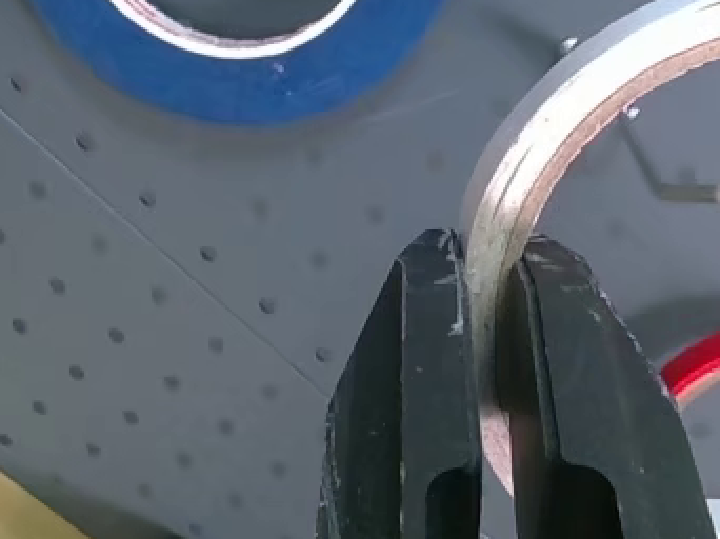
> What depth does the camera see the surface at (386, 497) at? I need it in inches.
As far as I can tell, the surface at (386, 497) is 3.0 in from the camera.
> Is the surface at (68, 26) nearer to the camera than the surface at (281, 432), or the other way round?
Between the surface at (281, 432) and the surface at (68, 26), the one that comes first in depth is the surface at (68, 26).
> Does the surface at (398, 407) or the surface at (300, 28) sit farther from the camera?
In this photo, of the surface at (398, 407) and the surface at (300, 28), the more distant one is the surface at (300, 28).
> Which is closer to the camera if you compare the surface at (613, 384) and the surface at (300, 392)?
The surface at (613, 384) and the surface at (300, 392) differ in depth, and the closer of them is the surface at (613, 384).
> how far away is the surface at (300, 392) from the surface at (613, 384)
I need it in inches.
Going straight from the surface at (613, 384) to the surface at (300, 392) covers 7.9 in.
